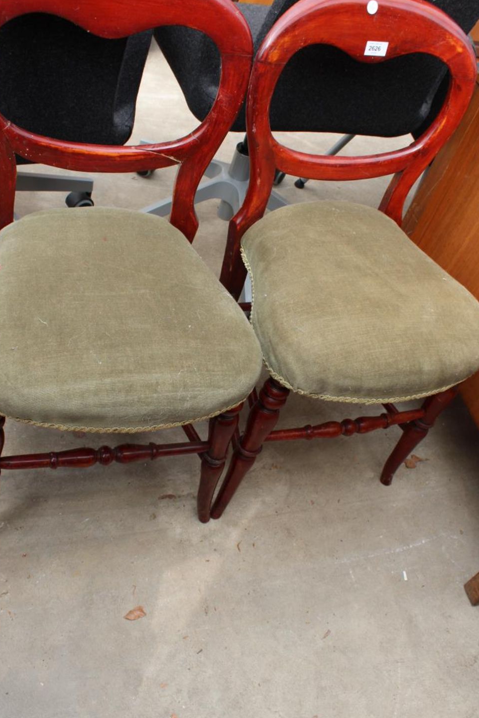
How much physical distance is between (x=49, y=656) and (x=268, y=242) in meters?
0.75

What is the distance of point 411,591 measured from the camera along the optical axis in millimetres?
1229

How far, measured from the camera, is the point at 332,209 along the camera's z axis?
1227 mm

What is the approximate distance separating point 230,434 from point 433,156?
66 cm

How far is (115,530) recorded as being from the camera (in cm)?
118

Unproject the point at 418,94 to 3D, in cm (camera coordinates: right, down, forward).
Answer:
(40, -59, 149)

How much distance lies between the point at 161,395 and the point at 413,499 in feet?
2.46

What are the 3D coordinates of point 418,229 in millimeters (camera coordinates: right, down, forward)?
(403, -292, 1498)

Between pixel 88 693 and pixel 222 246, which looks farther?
pixel 222 246

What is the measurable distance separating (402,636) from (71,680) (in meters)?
0.57

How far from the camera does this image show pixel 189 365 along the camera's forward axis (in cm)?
88

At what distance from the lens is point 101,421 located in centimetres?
84

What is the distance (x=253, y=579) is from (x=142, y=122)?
1678mm

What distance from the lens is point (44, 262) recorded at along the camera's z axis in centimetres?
95

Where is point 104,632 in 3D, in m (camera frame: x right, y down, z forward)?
(-0.22, 0.44, 1.05)

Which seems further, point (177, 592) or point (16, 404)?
point (177, 592)

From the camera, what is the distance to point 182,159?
42.8 inches

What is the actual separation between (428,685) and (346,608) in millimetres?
178

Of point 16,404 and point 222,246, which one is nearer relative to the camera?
point 16,404

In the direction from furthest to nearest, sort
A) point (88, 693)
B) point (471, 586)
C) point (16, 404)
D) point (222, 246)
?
point (222, 246) → point (471, 586) → point (88, 693) → point (16, 404)

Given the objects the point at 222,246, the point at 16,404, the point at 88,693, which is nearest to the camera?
the point at 16,404

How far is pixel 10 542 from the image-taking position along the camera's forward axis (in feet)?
3.69

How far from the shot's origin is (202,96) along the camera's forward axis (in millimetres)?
1371
